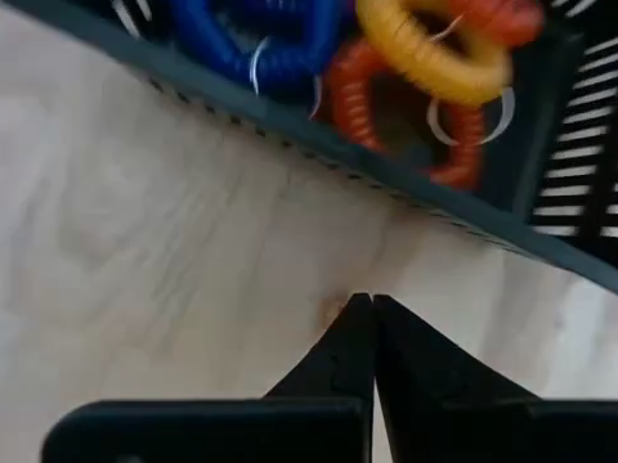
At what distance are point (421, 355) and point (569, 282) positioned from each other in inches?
4.37

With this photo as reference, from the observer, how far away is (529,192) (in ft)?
0.468

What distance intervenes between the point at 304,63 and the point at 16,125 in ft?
0.257

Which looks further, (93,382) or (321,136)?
(93,382)

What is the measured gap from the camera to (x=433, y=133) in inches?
5.22

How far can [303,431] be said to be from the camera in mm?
36

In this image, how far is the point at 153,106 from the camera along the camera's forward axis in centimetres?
12.1

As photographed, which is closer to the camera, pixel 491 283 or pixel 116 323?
pixel 116 323

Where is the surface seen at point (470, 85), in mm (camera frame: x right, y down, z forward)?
(43, -39, 109)

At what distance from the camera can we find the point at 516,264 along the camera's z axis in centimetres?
14.5

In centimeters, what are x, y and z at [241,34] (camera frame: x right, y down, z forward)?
(-2.0, -5.8, 12.5)

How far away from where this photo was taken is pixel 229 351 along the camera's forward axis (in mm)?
123

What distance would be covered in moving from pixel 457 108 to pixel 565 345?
9.7cm

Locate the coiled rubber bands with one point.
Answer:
(430, 64)

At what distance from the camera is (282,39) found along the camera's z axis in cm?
12.6

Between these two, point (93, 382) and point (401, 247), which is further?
point (401, 247)

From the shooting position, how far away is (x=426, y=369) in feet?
0.217

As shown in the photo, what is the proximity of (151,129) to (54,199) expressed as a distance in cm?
3.2
